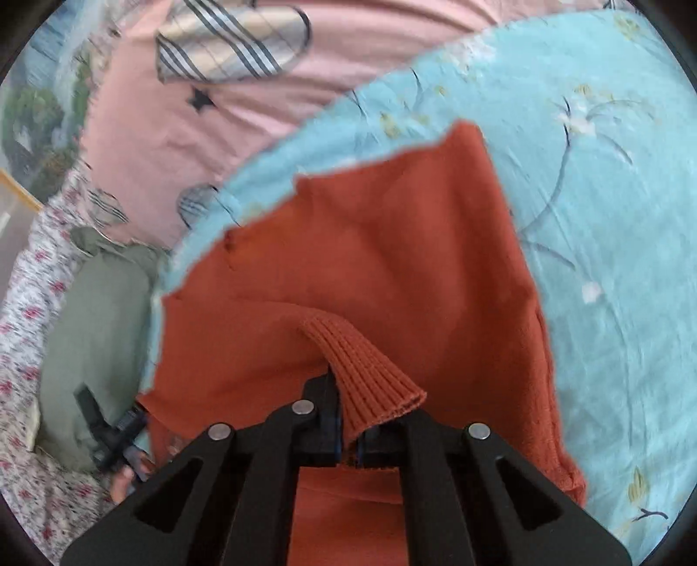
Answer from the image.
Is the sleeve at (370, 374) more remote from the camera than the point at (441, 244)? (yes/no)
no

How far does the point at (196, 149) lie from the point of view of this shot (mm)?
313 millimetres

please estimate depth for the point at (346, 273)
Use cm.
17.4 centimetres

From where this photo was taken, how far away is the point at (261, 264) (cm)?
21.9 centimetres

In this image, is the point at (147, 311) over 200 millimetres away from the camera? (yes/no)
yes

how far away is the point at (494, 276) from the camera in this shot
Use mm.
112 millimetres

